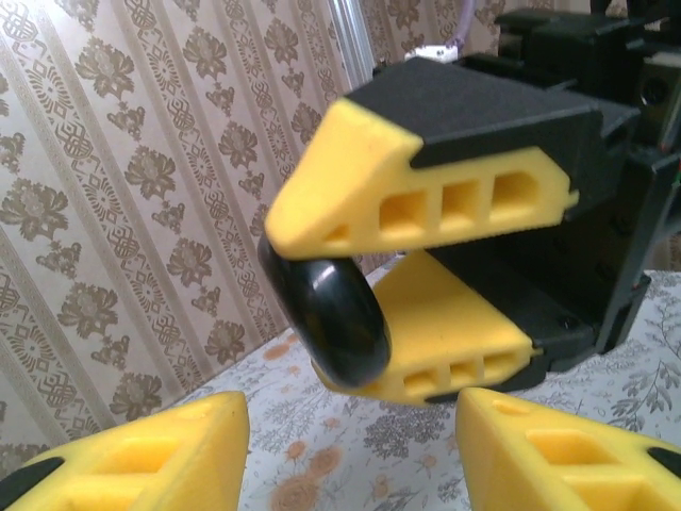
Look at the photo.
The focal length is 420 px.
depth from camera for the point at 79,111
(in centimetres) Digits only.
50.3
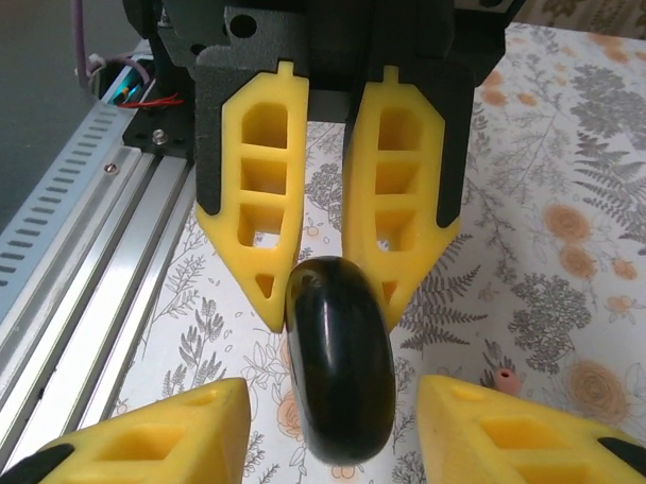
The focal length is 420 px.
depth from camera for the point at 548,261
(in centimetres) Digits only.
33.4
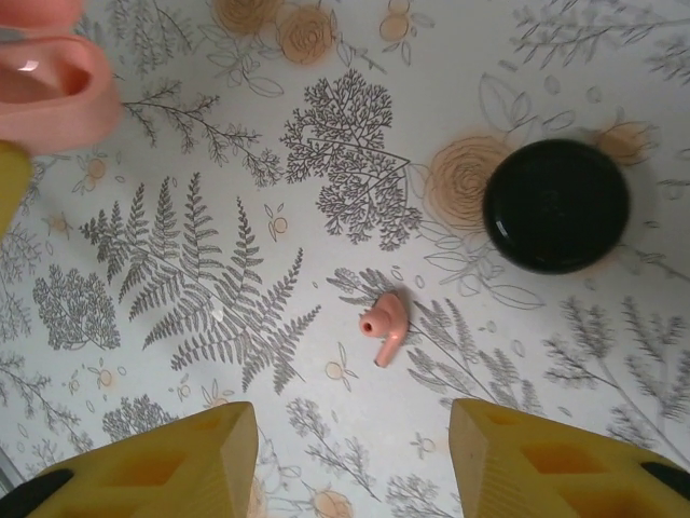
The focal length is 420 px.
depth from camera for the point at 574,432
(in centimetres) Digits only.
7.2
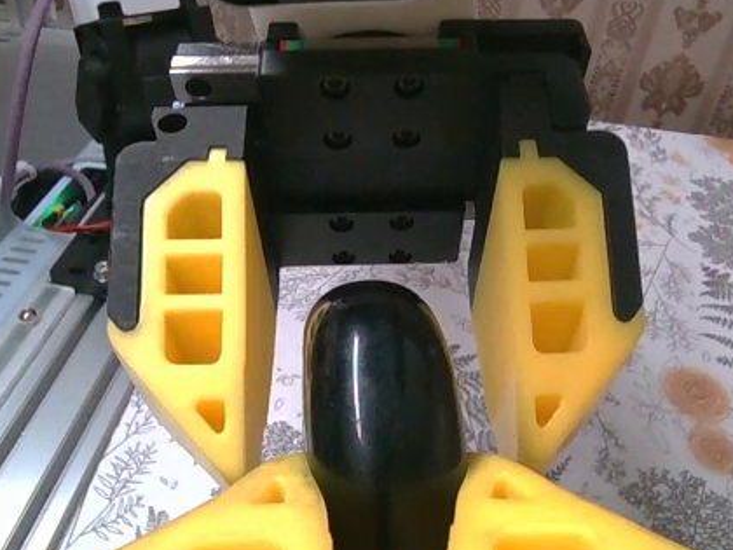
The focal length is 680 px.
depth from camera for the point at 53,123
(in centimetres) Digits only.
58.5
